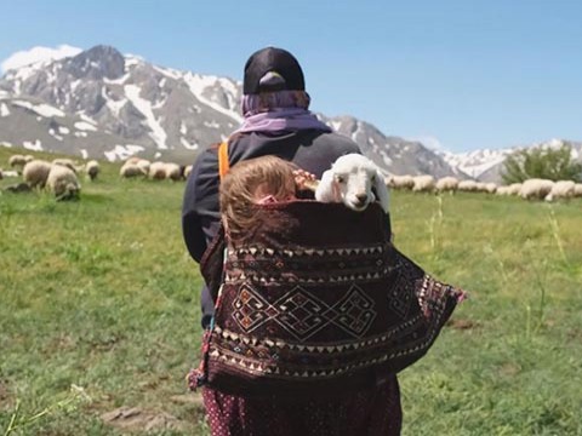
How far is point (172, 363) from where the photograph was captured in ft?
26.6

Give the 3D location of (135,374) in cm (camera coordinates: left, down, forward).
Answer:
(157, 158, 772)

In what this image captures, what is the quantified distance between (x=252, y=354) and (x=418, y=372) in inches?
219

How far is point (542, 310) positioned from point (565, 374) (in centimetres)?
221

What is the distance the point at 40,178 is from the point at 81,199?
5182mm

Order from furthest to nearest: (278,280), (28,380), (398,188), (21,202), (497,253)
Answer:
(398,188) > (21,202) > (497,253) > (28,380) > (278,280)

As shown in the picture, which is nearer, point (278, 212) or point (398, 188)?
point (278, 212)

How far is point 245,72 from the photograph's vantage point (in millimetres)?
3370

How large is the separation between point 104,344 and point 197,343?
3.49 feet

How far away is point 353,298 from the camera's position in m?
2.88

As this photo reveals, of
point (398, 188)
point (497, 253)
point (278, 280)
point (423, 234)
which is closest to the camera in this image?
point (278, 280)

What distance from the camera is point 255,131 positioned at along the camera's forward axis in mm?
3251

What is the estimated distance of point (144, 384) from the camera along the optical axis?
7.37 metres

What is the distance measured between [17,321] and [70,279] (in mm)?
2492

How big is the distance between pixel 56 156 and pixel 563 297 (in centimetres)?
6188

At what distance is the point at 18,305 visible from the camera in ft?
33.9

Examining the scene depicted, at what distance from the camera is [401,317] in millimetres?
3020

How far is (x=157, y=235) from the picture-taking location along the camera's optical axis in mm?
16854

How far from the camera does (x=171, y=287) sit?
38.5ft

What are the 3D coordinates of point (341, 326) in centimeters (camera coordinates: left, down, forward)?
(-18, 40, 285)

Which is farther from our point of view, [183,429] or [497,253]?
[497,253]

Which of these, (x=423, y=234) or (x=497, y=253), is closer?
(x=497, y=253)

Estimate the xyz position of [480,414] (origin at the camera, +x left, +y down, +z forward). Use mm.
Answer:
(-1611, 1674, 6624)
